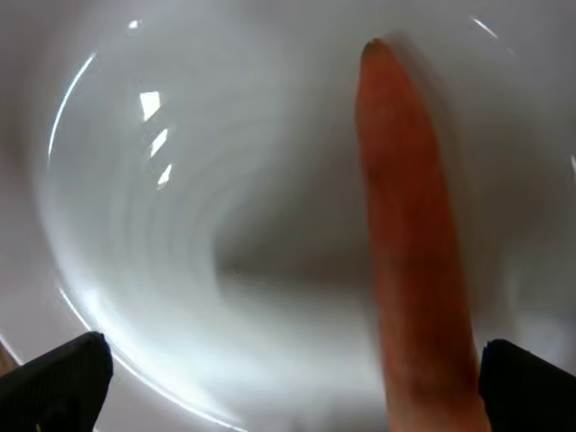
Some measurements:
Prompt: If this photo were flipped top-to-bottom, on which side would the carrot appear, left or right?
(A) right (B) left
Response: (A)

Prompt: If the plate seen at (149, 185) gets towed away from the middle of the image, which side goes first, left or right?
(A) left (B) right
Response: (A)

Prompt: Turning the camera which way, left or right, would fail to move the carrot toward the centre of the frame?
(A) right (B) left
Response: (B)

